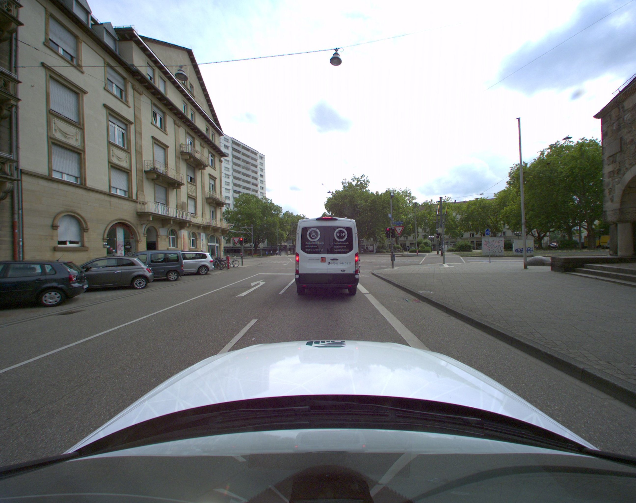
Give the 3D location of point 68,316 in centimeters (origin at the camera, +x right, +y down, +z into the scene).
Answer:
(-717, 184, 671)

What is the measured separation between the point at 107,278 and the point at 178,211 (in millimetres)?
13746

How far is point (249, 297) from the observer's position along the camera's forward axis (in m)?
7.87

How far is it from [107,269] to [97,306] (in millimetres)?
3275

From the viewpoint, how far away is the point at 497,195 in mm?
69802

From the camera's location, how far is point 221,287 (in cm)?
1081

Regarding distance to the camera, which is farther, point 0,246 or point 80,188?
point 80,188

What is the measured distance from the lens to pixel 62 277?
780cm

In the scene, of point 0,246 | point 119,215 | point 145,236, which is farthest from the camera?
point 145,236

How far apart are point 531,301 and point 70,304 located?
13.8 metres

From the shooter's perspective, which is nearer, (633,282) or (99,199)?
(633,282)

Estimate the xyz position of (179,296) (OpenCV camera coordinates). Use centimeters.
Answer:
(-539, 171, 897)

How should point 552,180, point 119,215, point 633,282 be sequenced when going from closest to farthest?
point 633,282
point 119,215
point 552,180

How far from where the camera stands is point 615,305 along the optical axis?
4915 mm

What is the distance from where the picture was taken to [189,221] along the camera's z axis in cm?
2429

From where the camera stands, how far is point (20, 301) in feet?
24.0

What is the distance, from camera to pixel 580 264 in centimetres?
975

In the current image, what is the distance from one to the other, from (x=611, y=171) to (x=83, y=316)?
19.1 m

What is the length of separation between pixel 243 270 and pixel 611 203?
70.8 feet

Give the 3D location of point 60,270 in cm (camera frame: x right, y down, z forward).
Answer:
(-865, 67, 786)

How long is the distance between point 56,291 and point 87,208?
32.7ft

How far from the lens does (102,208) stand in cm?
1571
